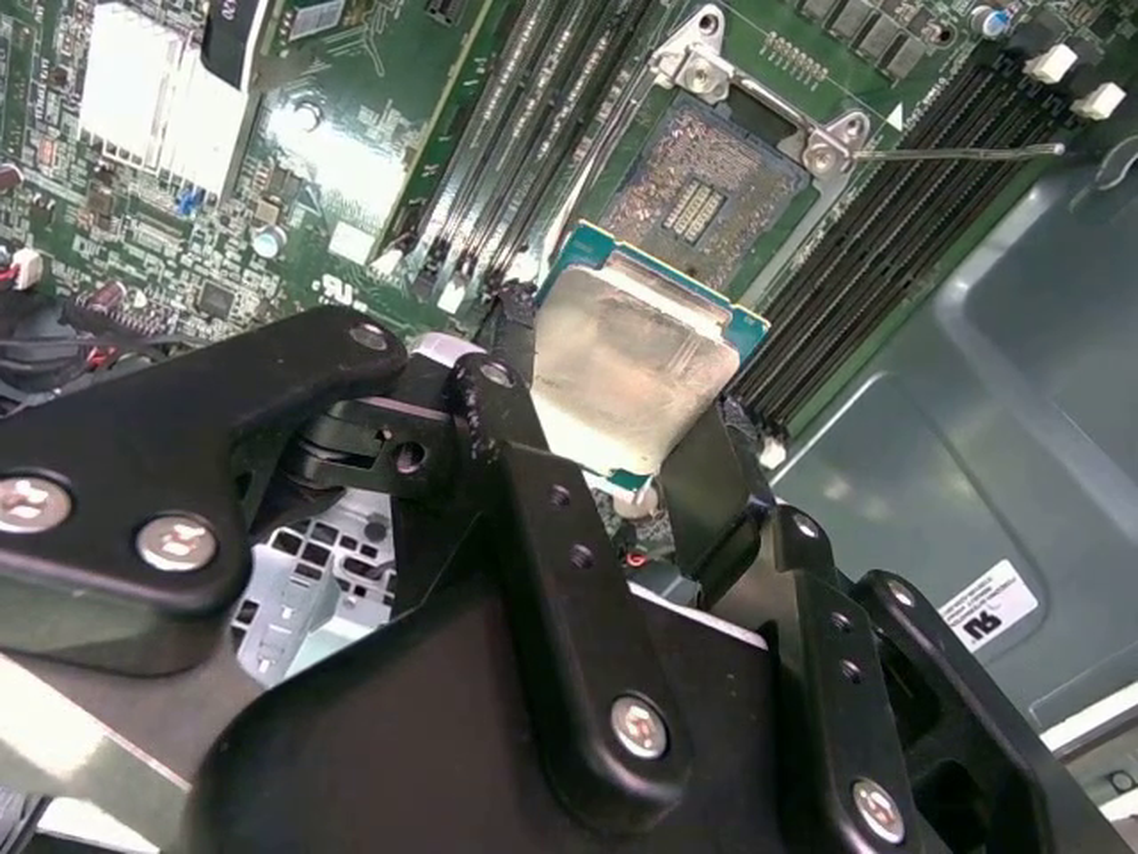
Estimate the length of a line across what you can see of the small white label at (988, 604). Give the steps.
Actual span ≈ 1.5 cm
Endpoints: (971, 582), (1007, 628)
Span in pixels = √((1007 - 971)² + (628 - 582)²) = 58 px
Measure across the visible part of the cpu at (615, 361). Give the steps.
Actual span ≈ 4.2 cm
Endpoints: (535, 315), (703, 412)
Span in pixels = √((703 - 535)² + (412 - 315)²) = 194 px
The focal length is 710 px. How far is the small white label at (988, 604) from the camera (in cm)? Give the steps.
Depth = focal length × actual span / span in pixels = 710 × 1.5 / 58 = 18.4 cm
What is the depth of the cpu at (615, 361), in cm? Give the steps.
Depth = focal length × actual span / span in pixels = 710 × 4.2 / 194 = 15.4 cm
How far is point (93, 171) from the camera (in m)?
0.229
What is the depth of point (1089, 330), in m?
0.192
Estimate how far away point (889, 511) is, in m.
0.227
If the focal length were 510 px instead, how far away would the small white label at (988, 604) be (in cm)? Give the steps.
Depth = focal length × actual span / span in pixels = 510 × 1.5 / 58 = 13.2 cm
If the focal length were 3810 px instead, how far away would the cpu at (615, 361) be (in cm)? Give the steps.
Depth = focal length × actual span / span in pixels = 3810 × 4.2 / 194 = 82.5 cm
